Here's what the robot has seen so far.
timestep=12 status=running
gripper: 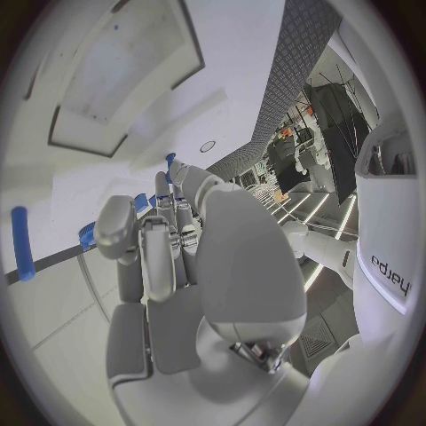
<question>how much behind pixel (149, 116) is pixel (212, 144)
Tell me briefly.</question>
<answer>Around 3.4 inches deeper.</answer>
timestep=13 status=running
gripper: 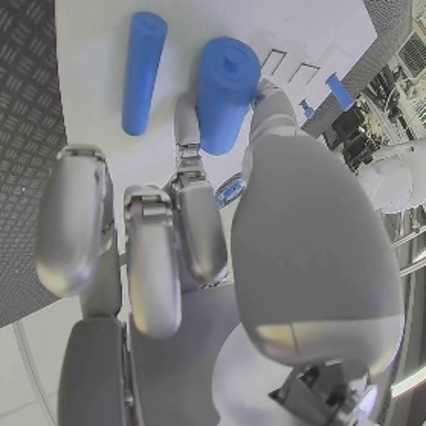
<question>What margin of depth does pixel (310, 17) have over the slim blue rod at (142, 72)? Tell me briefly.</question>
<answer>1.4 inches behind.</answer>
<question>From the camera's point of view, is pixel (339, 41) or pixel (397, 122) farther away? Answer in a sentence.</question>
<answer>Pixel (397, 122) is further away.</answer>
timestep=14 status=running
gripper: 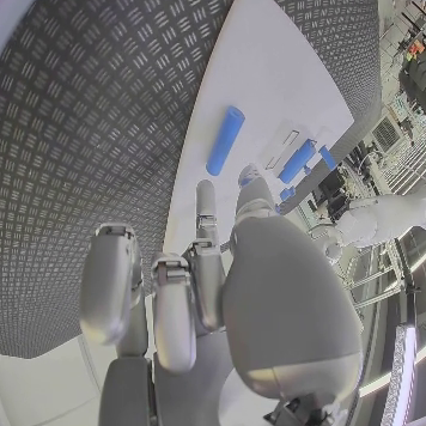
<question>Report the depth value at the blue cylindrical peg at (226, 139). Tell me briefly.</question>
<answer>Estimated at 4.9 inches.</answer>
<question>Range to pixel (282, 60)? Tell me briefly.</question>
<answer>3.8 inches from the camera.</answer>
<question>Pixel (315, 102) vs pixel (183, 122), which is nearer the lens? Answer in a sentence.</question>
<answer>It looks like pixel (183, 122) is nearer.</answer>
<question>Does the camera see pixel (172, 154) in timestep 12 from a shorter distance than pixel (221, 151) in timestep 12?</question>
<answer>yes</answer>
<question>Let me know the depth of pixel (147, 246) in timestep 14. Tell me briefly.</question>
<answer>Around 8.3 inches.</answer>
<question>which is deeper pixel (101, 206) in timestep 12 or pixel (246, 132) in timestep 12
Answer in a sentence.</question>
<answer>The farther one is pixel (246, 132) in timestep 12.</answer>
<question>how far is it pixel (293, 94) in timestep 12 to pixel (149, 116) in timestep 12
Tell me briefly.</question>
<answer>Somewhere around 7.3 inches.</answer>
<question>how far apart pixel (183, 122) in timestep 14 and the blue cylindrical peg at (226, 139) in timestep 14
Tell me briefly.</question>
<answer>Straight line: 1.4 inches.</answer>
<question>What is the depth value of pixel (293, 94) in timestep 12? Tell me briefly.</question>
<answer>Around 4.5 inches.</answer>
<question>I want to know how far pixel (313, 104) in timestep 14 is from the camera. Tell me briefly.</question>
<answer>Estimated at 6.0 inches.</answer>
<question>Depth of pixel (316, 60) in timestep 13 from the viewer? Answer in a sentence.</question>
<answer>Its depth is about 6.5 inches.</answer>
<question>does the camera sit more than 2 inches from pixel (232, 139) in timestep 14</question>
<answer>yes</answer>
